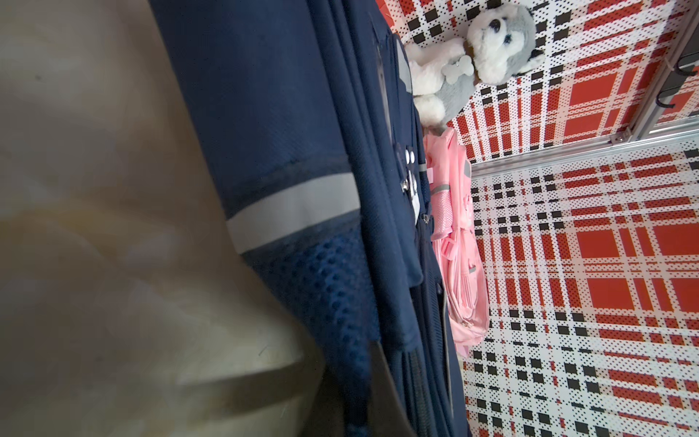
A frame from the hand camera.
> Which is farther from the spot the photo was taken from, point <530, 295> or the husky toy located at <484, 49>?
Farther: point <530, 295>
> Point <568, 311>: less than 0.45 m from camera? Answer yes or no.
No
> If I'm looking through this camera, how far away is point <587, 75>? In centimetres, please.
52.2 cm from the camera.
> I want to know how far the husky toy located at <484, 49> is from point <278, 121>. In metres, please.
About 0.476 m apart.
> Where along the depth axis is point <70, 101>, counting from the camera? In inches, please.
It's roughly 3.7 in from the lens.
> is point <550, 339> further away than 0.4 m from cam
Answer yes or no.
Yes
